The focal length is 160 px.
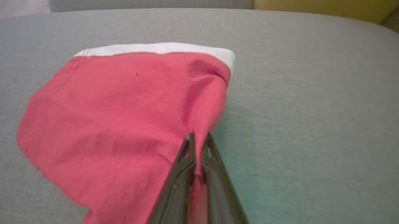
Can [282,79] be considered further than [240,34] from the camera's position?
No

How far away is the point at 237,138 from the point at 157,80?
111 millimetres

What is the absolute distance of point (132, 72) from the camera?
19.0cm

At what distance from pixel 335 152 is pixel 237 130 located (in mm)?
110

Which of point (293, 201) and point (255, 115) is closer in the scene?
point (293, 201)

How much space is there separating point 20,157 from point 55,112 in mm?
97

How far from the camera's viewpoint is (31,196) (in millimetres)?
169

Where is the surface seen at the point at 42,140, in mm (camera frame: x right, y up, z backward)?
(-159, -29, -156)

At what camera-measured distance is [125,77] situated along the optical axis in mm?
187

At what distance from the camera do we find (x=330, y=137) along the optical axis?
18.9 centimetres

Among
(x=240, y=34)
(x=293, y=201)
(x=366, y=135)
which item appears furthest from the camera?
(x=240, y=34)

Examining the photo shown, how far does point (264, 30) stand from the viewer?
292mm

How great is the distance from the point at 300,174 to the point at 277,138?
0.143ft

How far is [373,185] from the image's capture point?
0.529 feet

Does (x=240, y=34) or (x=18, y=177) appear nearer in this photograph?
(x=18, y=177)

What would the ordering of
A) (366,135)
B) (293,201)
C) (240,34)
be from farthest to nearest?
1. (240,34)
2. (366,135)
3. (293,201)

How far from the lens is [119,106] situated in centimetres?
17.1

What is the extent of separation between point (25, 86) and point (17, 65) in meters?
0.07

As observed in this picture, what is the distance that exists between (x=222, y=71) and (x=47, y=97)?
19.8 cm

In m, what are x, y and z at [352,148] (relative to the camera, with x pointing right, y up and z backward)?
(0.173, -0.042, -0.181)

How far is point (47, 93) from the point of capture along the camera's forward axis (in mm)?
184

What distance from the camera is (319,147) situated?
0.18 m

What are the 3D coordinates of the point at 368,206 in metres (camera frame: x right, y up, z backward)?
(0.169, -0.094, -0.152)
